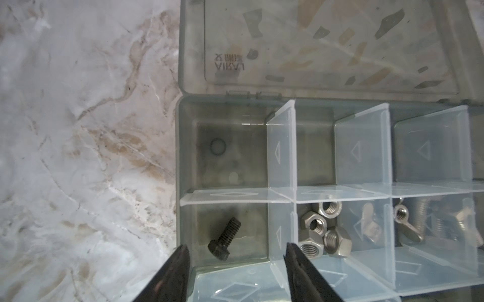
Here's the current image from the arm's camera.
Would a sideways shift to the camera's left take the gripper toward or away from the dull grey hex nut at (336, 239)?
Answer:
Away from
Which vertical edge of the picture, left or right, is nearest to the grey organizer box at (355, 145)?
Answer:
Right
